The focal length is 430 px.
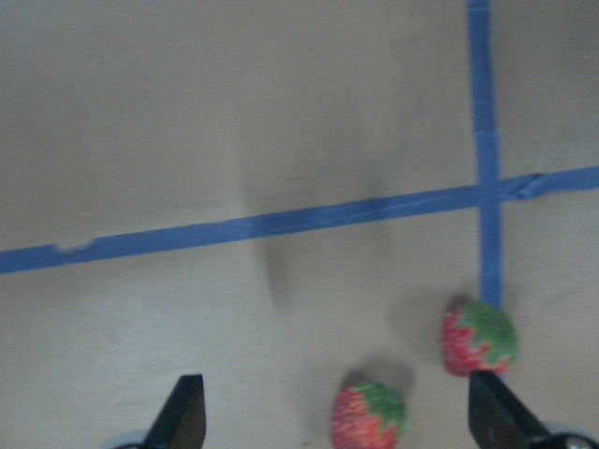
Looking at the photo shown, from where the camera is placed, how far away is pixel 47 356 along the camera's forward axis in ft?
0.652

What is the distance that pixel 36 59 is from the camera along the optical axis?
0.179 meters

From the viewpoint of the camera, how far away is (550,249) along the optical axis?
19.9cm

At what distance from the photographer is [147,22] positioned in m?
0.178

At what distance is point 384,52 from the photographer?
18.3cm

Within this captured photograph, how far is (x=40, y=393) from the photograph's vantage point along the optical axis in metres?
0.201

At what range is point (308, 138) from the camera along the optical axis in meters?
0.188

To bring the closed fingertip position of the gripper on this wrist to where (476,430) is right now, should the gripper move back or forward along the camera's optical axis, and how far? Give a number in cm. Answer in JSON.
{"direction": "back", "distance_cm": 2.0}

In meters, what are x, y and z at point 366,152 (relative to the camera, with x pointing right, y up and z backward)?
(0.029, 0.032, -0.189)

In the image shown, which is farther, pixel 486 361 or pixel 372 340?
pixel 372 340

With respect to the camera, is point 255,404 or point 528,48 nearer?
point 528,48

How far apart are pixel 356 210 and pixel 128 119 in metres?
0.105

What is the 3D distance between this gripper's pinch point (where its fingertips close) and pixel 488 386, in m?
0.054

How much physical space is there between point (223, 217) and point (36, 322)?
3.86 inches

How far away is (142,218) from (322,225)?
79 mm

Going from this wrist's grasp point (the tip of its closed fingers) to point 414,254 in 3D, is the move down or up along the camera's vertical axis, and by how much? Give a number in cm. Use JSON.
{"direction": "up", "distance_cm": 4.5}

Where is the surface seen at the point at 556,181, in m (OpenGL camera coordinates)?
(0.114, 0.020, -0.194)

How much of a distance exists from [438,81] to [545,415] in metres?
0.169

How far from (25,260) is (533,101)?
234mm

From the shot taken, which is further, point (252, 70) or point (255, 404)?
point (255, 404)

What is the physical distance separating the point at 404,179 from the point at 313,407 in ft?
0.380

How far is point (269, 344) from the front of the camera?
202mm

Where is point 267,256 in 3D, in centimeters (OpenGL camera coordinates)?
(-1.5, -1.4, -19.5)

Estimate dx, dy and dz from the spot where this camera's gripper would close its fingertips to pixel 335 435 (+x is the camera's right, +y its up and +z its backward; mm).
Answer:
(3, -33, -27)

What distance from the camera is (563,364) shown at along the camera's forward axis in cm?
20.9
